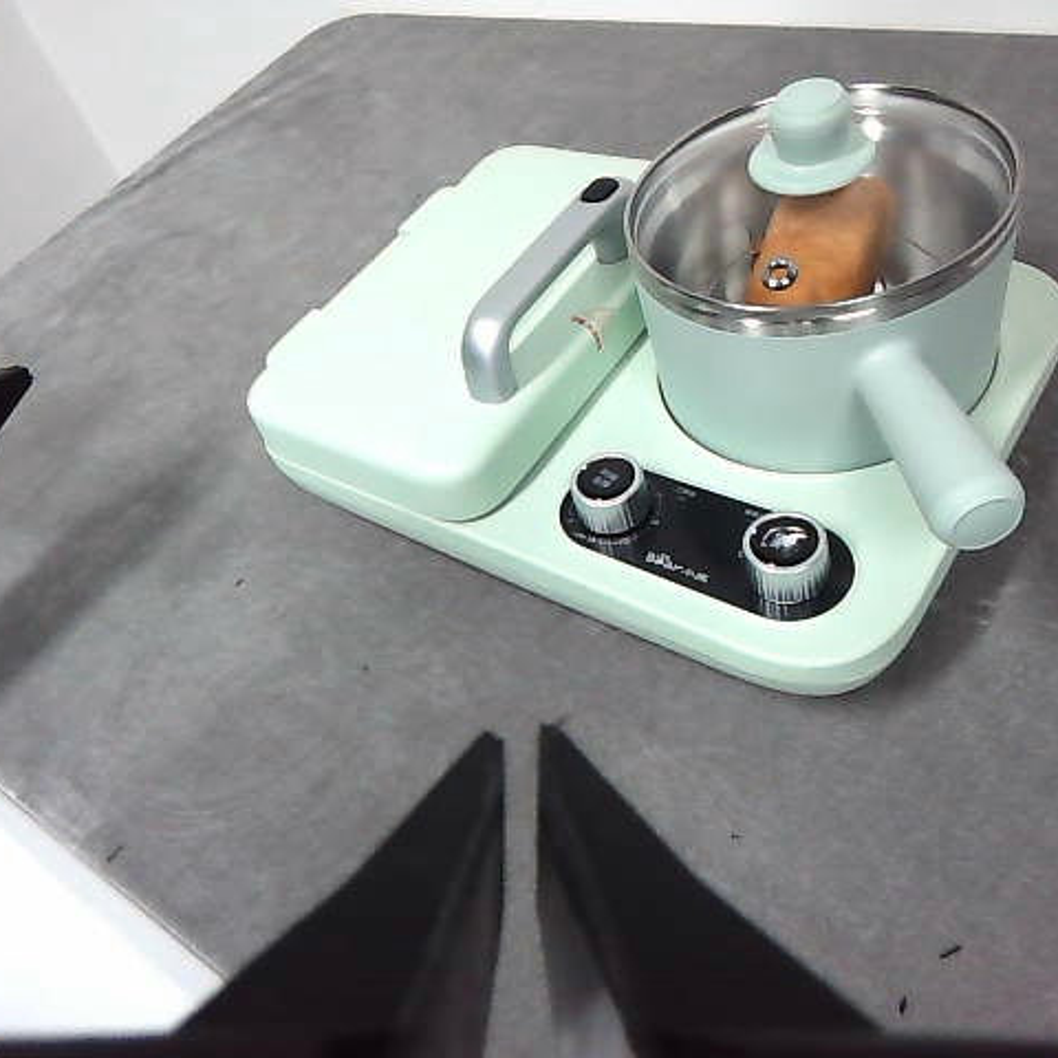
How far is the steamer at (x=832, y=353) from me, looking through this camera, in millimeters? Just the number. 381
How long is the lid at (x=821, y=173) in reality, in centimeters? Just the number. 15
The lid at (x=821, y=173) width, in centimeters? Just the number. 10
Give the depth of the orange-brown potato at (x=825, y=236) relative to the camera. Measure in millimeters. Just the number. 404
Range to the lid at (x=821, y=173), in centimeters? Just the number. 39
